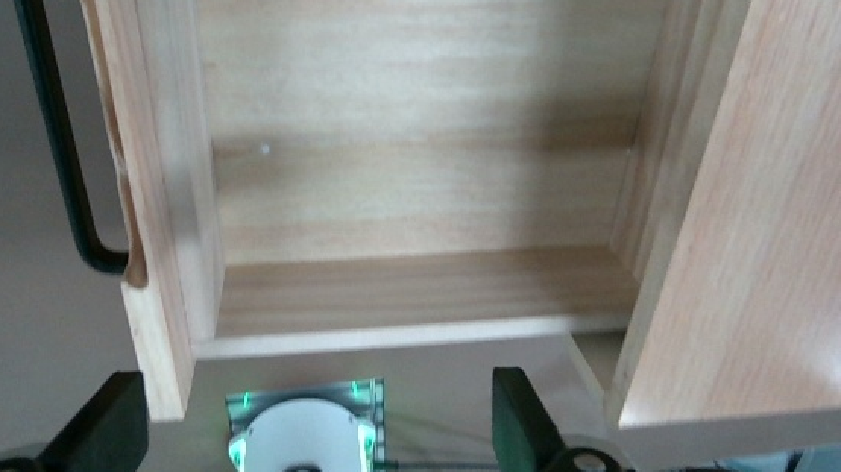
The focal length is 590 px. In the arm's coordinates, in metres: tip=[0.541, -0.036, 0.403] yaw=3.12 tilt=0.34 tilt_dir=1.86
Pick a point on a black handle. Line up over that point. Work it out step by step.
Black handle: pixel (100, 258)
Spot straight below the gripper: (298, 96)
Gap right in the picture ≈ -0.107 m
Gap up in the picture ≈ -0.063 m
Picture right, in the arm's axes = (cos(yaw), sin(yaw)) = (cos(3.12), sin(3.12)) = (-1.000, 0.022)
Picture up, in the arm's axes = (-sin(yaw), cos(yaw)) = (-0.022, -1.000)
Move = gap right × picture right + gap up × picture up = -0.107 × (-1.000, 0.022) + (-0.063) × (-0.022, -1.000) = (0.108, 0.061) m
Goal = tip + move = (0.541, -0.036) + (0.108, 0.061) = (0.649, 0.025) m
Distance to move = √(0.108² + 0.061²) = 0.124 m
Lined up before moving (within 0.02 m)? 0.124 ≥ 0.02, so no
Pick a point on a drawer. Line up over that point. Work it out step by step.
Drawer: pixel (465, 66)
Spot straight below the gripper: (298, 96)
Gap right in the picture ≈ 0.095 m
Gap up in the picture ≈ 0.014 m
Picture right, in the arm's axes = (cos(yaw), sin(yaw)) = (cos(3.12), sin(3.12)) = (-1.000, 0.022)
Picture up, in the arm's axes = (-sin(yaw), cos(yaw)) = (-0.022, -1.000)
Move = gap right × picture right + gap up × picture up = 0.095 × (-1.000, 0.022) + 0.014 × (-0.022, -1.000) = (-0.095, -0.012) m
Goal = tip + move = (0.541, -0.036) + (-0.095, -0.012) = (0.446, -0.048) m
Distance to move = √((-0.095)² + (-0.012)²) = 0.096 m
Lined up before moving (within 0.02 m)? 0.096 ≥ 0.02, so no
